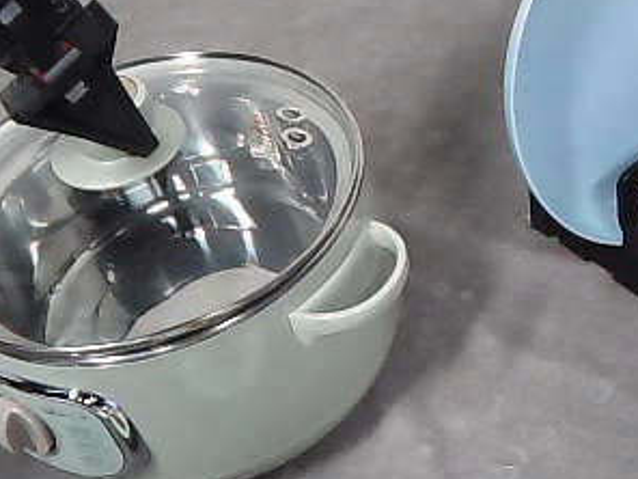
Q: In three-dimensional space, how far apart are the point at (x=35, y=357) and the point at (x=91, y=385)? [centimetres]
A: Roughly 3.3 cm.
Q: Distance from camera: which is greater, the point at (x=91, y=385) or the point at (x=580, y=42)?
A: The point at (x=580, y=42).
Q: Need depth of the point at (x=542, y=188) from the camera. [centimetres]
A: Roughly 55.1 cm.
